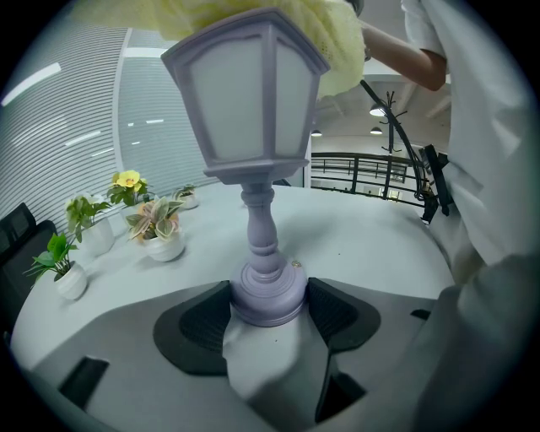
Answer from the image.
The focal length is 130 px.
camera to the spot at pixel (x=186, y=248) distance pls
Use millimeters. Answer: 177 millimeters
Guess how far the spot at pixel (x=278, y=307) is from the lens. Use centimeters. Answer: 7.9 centimeters
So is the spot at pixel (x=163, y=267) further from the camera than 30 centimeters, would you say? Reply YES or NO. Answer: NO
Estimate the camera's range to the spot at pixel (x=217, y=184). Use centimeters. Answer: 78.8 centimeters
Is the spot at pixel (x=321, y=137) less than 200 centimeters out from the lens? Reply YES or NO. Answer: NO
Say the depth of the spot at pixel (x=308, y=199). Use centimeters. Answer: 36.4 centimeters
